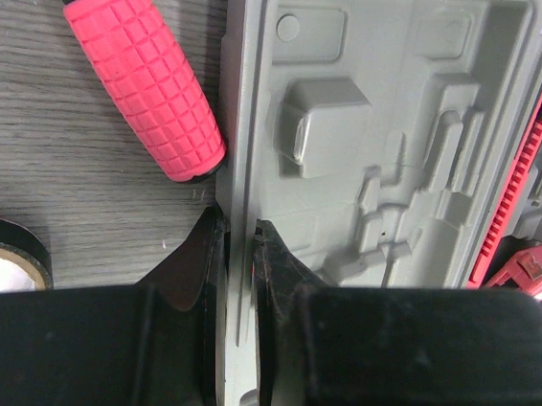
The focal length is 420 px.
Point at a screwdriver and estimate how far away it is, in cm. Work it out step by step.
Pixel: (129, 46)
Opposite edges: (98, 75), (171, 33)
Apparent size = sqrt((171 - 98)**2 + (75 - 33)**2) = 84 px
Actual size ~ 2.1 cm
Depth = focal length * actual size / apparent size = 420 * 2.1 / 84 = 10.5 cm
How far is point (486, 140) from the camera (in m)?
0.171
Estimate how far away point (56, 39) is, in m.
0.107
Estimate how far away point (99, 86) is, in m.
0.116
